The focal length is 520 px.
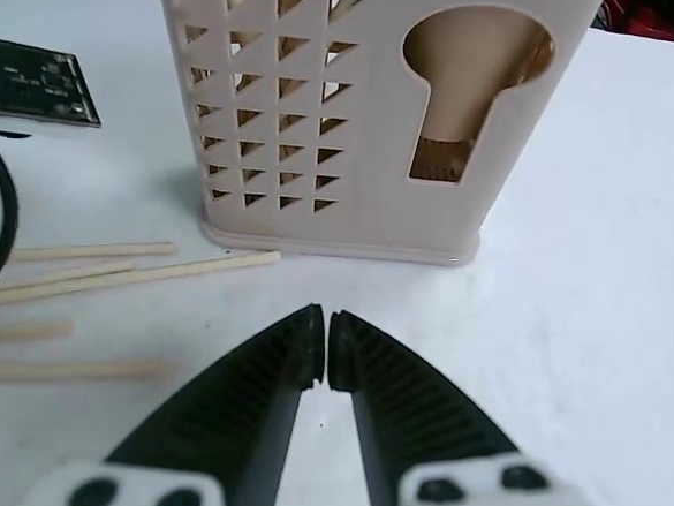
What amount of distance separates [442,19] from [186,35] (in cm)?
8.4

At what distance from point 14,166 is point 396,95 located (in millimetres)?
212

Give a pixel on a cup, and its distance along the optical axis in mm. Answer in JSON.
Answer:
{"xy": [475, 74], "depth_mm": 175}

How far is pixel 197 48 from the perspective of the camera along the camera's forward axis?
0.568 ft

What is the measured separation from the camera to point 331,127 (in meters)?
0.199

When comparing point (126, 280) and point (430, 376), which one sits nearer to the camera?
point (430, 376)

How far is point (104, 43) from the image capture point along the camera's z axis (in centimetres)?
34.7

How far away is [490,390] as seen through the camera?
223 mm

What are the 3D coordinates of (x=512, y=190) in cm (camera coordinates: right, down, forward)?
(10.1, -3.6, 29.6)

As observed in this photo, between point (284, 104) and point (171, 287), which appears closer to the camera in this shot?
point (284, 104)

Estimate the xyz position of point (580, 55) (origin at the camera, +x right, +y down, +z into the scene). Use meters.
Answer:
(0.184, -0.149, 0.387)

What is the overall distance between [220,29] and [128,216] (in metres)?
0.129

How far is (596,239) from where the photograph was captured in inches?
10.97

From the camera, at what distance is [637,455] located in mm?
211

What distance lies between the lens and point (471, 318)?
0.799 feet

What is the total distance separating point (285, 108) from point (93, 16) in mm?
255

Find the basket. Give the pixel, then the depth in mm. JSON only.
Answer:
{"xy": [371, 108], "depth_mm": 187}

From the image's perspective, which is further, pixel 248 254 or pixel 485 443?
pixel 248 254

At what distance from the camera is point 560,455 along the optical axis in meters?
0.209
